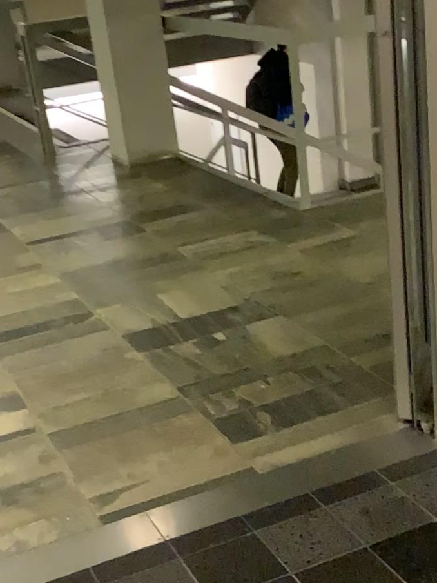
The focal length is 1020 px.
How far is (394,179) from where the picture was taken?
8.87ft

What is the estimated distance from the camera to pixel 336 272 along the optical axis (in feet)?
14.0

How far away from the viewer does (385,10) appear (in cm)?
251

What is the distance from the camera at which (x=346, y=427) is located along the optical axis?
9.60 feet

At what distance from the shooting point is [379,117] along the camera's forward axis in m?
2.67

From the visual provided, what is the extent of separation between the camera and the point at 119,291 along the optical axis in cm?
433

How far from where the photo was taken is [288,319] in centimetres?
379

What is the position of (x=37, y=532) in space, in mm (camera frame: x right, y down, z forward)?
(-461, 614, 2596)

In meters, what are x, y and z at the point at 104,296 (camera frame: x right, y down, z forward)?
(-0.47, 0.02, 4.28)

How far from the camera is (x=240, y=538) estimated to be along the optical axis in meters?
2.47

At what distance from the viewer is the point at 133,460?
9.48ft
